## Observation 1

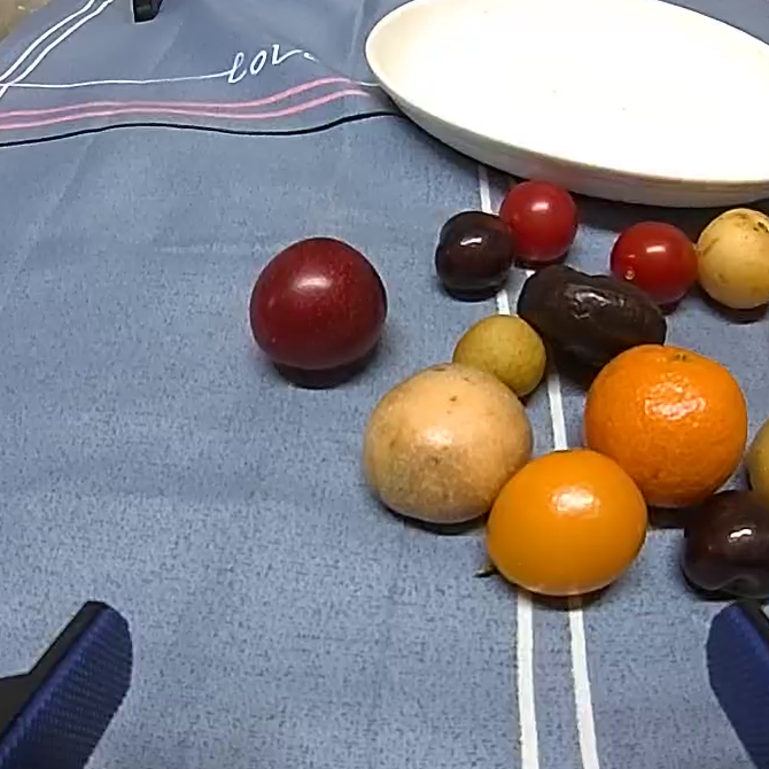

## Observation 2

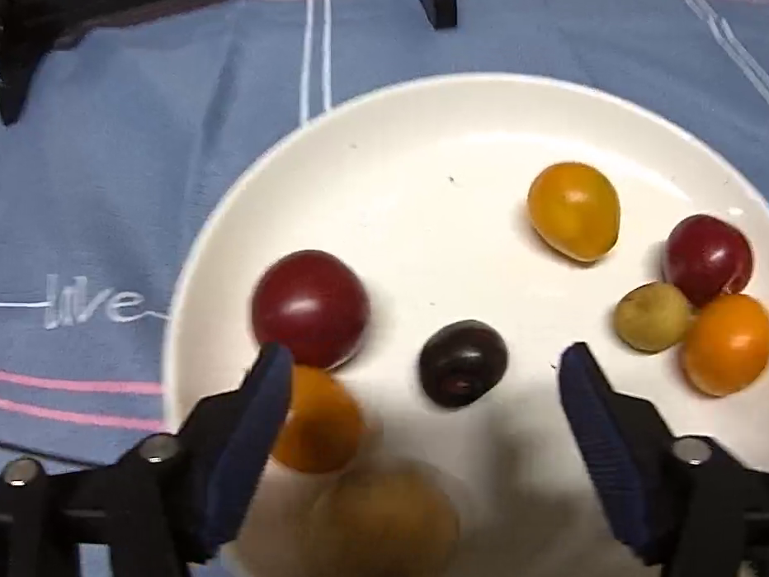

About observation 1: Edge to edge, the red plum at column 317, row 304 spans 41 millimeters.
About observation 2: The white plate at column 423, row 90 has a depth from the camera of 235 millimeters.
